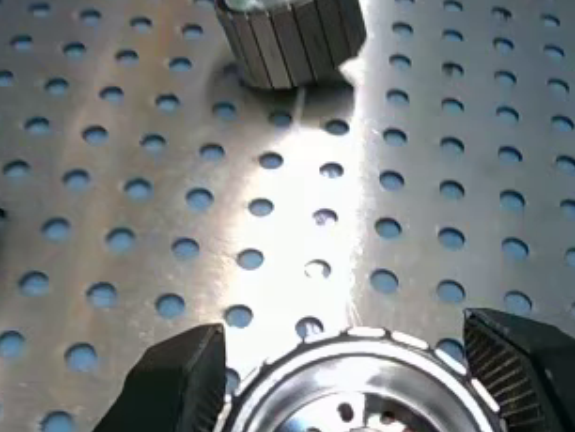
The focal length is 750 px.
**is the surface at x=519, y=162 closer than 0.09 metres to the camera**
no

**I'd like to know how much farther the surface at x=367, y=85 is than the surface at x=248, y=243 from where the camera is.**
0.042 metres

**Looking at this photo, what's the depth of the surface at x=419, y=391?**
0.092 metres

